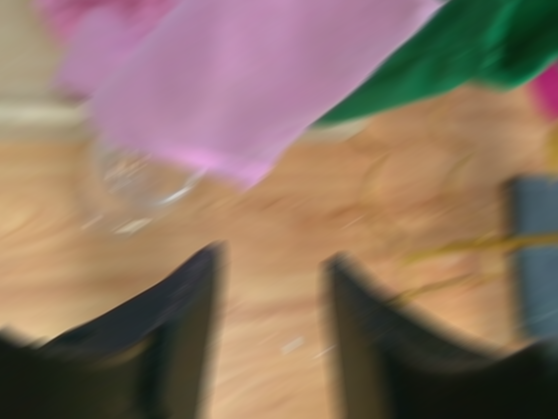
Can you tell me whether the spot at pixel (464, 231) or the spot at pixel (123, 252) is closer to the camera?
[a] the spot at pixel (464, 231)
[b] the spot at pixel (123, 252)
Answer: [b] the spot at pixel (123, 252)
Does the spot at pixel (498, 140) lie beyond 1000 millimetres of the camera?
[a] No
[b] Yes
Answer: [a] No
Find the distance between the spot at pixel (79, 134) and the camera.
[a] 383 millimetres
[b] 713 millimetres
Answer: [a] 383 millimetres
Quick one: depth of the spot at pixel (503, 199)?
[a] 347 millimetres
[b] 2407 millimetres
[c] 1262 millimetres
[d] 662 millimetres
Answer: [d] 662 millimetres
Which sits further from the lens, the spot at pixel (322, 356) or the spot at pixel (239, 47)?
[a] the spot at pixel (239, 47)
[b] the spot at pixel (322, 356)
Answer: [b] the spot at pixel (322, 356)
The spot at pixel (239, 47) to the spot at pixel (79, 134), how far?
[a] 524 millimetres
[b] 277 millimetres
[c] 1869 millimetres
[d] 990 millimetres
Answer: [b] 277 millimetres
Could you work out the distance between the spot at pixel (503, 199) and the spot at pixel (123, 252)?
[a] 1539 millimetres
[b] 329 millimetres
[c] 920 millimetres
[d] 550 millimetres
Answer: [d] 550 millimetres
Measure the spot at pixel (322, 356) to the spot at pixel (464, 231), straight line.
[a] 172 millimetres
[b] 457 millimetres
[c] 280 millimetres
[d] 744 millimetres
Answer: [c] 280 millimetres
